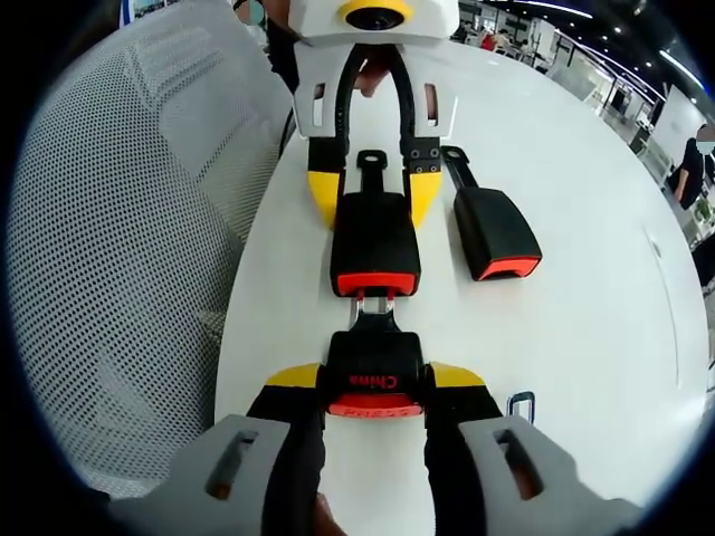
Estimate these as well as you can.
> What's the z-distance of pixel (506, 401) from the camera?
Estimated at 11.2 cm.
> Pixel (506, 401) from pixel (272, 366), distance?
Straight line: 14.8 cm.
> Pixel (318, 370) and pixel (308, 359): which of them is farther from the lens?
It would be pixel (308, 359).
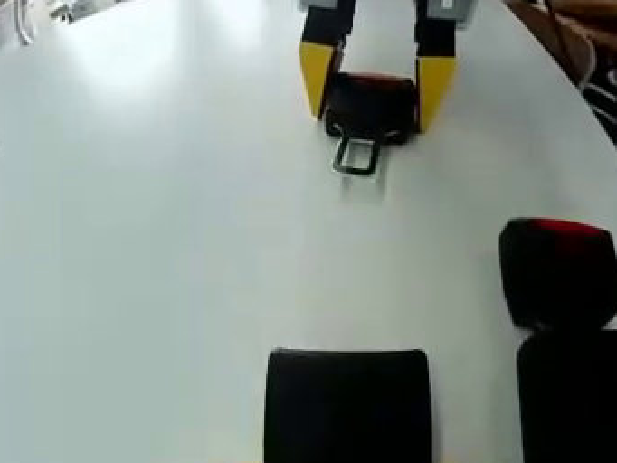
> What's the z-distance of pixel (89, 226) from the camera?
Estimated at 19.1 cm.
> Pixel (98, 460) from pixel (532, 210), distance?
Straight line: 23.3 cm.
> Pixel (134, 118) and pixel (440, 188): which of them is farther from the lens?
It would be pixel (134, 118).
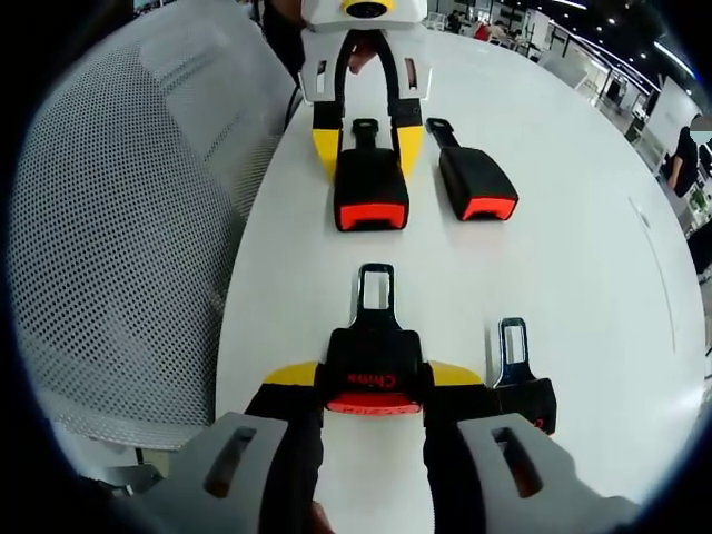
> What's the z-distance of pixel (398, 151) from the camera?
Estimated at 16.9 cm.
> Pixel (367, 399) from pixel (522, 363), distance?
Straight line: 9.9 cm.
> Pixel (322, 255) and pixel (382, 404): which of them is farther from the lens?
It would be pixel (322, 255).
